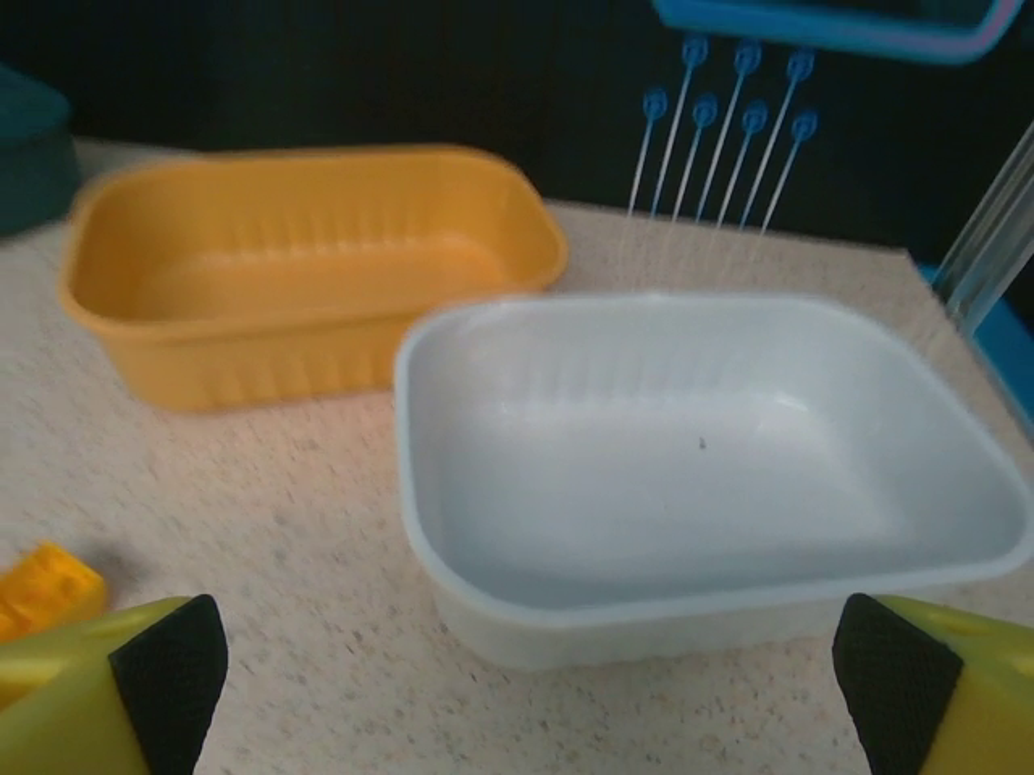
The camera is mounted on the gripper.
Pulling the tray near (235,278) to centre it in the picture: is the trailing edge its left or right side? Answer: Left
If you covered the right half of this photo with your hand, would most of the tray near (235,278) still be visible? Answer: Yes
